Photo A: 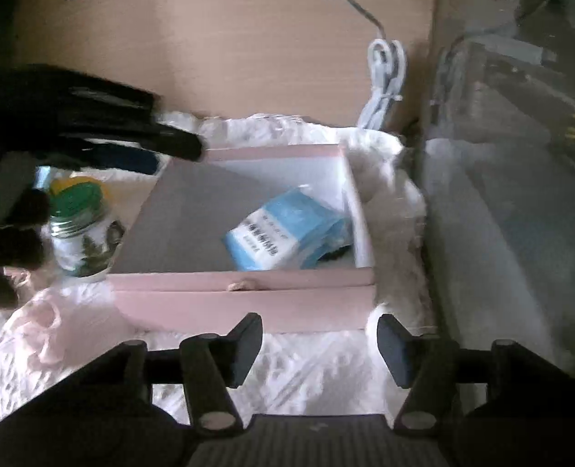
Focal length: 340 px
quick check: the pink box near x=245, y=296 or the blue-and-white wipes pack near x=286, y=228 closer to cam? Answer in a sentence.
Between the blue-and-white wipes pack near x=286, y=228 and the pink box near x=245, y=296, the nearer to the camera turns out to be the pink box.
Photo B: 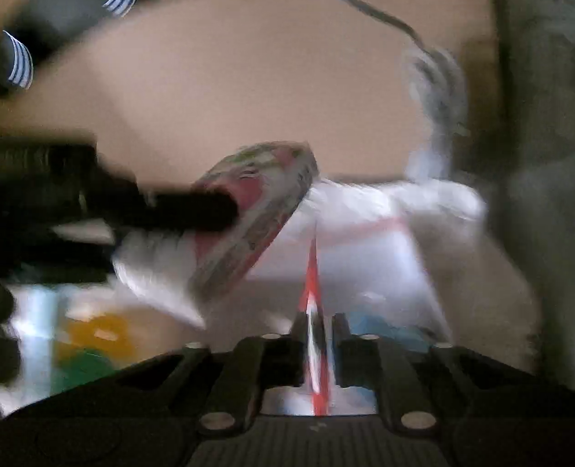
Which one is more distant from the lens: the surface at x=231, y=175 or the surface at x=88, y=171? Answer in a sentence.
As for the surface at x=231, y=175 and the surface at x=88, y=171, the farther away is the surface at x=231, y=175.
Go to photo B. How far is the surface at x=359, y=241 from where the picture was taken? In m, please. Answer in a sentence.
The picture puts the surface at x=359, y=241 at a depth of 0.264 meters.
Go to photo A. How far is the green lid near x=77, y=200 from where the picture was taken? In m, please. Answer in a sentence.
The estimated depth of the green lid near x=77, y=200 from the camera is 0.281 meters.
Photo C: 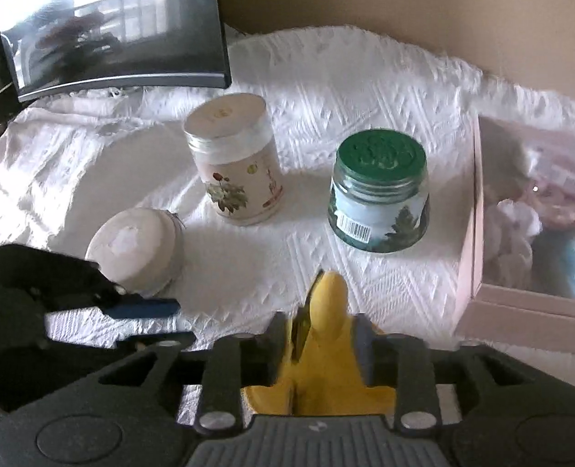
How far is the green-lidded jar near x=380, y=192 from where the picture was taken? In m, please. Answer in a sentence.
From the lens, the green-lidded jar near x=380, y=192 is about 0.222 meters away.
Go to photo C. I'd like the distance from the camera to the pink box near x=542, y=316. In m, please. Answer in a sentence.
The z-distance from the camera to the pink box near x=542, y=316 is 0.160 meters.
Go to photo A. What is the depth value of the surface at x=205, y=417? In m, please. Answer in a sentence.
The distance from the camera to the surface at x=205, y=417 comes out to 0.057 meters.
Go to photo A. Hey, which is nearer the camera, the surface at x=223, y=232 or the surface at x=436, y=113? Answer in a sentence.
Weighing the surface at x=223, y=232 against the surface at x=436, y=113 for camera distance, the nearer is the surface at x=436, y=113.
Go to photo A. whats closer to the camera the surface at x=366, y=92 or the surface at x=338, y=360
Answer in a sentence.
Comparing the surface at x=366, y=92 and the surface at x=338, y=360, the smaller distance from the camera belongs to the surface at x=338, y=360.
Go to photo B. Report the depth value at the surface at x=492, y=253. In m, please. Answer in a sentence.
The surface at x=492, y=253 appears at a camera distance of 0.201 meters.
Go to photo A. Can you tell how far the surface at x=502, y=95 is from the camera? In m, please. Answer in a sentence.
Measured from the camera, the surface at x=502, y=95 is 0.190 meters away.
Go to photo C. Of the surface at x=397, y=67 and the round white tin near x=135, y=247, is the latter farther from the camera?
no
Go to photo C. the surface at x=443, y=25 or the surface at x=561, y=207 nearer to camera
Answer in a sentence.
Between the surface at x=443, y=25 and the surface at x=561, y=207, the one more in the foreground is the surface at x=561, y=207.
